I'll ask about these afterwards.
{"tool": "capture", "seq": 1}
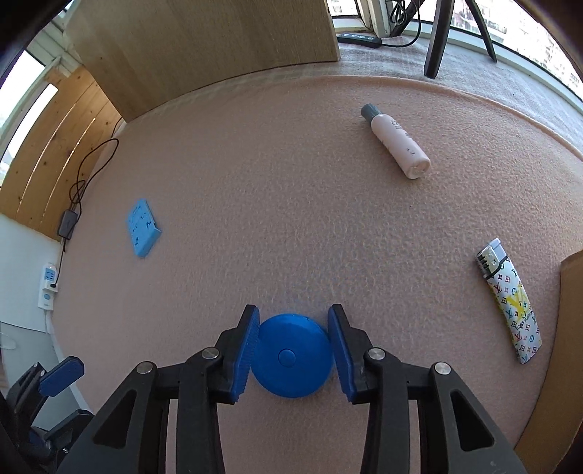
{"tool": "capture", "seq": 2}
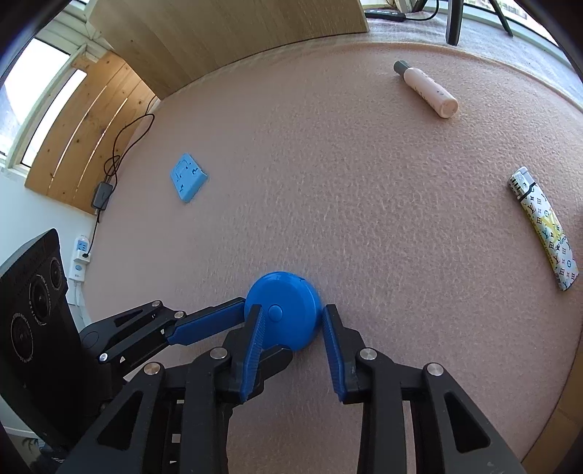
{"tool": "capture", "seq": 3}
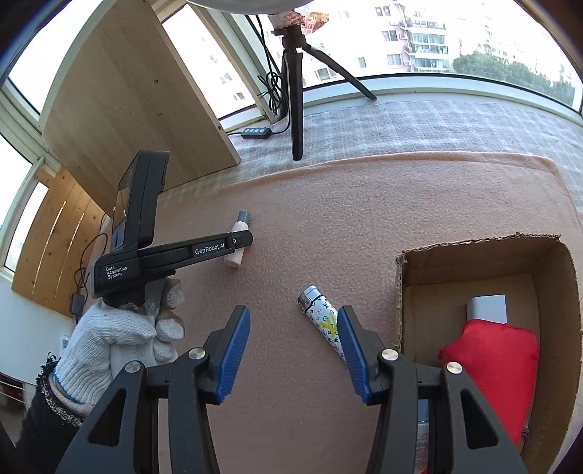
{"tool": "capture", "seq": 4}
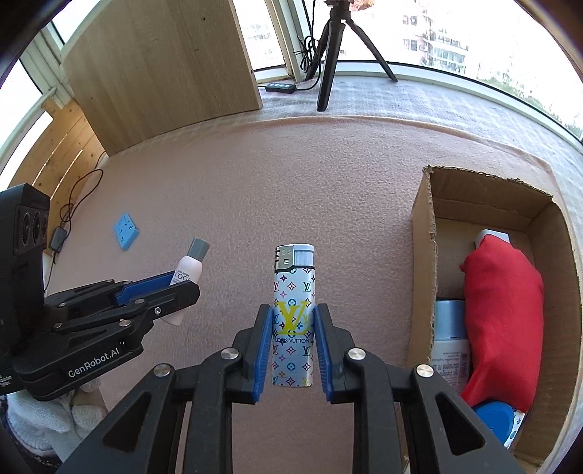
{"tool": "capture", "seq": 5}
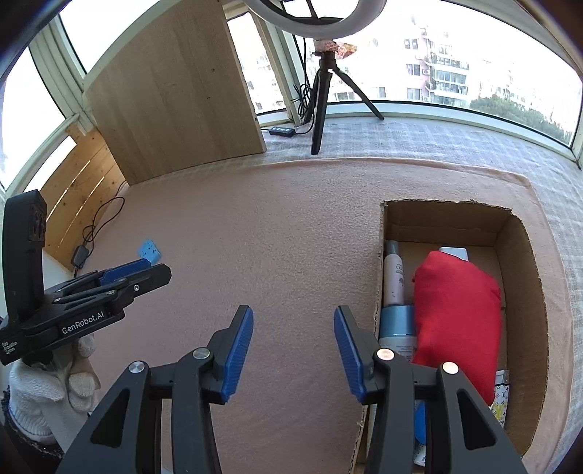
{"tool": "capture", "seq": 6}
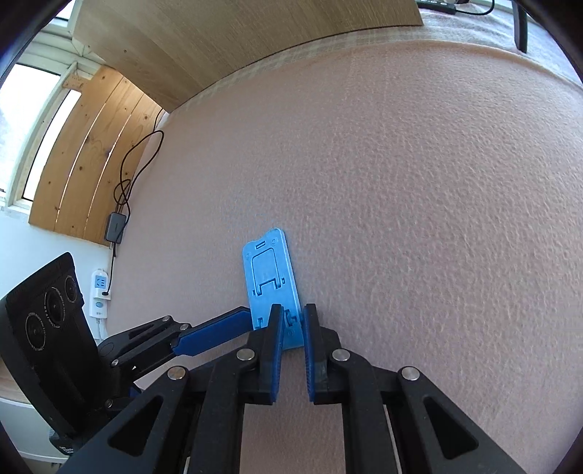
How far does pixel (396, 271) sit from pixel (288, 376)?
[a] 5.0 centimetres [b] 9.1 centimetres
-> [b] 9.1 centimetres
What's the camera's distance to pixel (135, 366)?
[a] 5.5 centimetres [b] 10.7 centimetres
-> [b] 10.7 centimetres
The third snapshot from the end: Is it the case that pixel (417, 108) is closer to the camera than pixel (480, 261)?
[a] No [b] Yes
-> [a] No
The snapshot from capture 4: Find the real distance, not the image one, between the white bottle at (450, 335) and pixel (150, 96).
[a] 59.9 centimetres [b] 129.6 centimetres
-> [a] 59.9 centimetres
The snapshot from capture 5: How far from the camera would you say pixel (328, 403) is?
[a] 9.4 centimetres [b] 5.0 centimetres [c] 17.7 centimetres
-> [c] 17.7 centimetres
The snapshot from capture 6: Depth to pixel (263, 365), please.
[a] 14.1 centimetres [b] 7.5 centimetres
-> [b] 7.5 centimetres
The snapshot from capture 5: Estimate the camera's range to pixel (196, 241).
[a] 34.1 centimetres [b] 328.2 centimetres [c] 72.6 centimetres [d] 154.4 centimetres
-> [a] 34.1 centimetres
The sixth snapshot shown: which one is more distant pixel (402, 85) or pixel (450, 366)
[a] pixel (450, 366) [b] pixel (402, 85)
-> [b] pixel (402, 85)
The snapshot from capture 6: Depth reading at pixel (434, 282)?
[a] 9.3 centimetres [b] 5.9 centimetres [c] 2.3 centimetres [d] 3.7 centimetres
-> [a] 9.3 centimetres
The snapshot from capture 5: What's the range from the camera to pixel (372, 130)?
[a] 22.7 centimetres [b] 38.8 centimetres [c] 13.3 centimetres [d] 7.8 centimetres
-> [b] 38.8 centimetres
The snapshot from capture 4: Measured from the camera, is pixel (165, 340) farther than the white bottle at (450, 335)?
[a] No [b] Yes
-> [b] Yes
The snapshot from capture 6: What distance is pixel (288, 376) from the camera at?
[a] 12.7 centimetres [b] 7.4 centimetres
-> [a] 12.7 centimetres
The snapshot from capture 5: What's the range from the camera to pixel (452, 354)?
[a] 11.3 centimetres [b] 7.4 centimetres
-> [a] 11.3 centimetres
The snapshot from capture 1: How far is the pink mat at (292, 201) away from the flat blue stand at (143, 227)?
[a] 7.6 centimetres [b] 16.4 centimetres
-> [b] 16.4 centimetres
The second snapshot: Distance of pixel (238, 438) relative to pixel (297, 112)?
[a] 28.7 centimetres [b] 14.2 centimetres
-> [a] 28.7 centimetres
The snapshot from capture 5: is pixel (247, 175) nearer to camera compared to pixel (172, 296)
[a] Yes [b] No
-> [b] No
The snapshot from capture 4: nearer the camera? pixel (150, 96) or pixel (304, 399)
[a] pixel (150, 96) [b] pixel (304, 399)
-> [b] pixel (304, 399)
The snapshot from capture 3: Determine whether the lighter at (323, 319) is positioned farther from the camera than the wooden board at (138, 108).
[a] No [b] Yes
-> [a] No
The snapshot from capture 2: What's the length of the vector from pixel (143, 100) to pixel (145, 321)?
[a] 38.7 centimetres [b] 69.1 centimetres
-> [b] 69.1 centimetres
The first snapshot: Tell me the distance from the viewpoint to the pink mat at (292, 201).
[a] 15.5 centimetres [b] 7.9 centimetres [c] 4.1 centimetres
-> [a] 15.5 centimetres
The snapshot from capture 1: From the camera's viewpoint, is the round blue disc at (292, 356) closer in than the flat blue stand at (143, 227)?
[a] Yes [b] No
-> [a] Yes
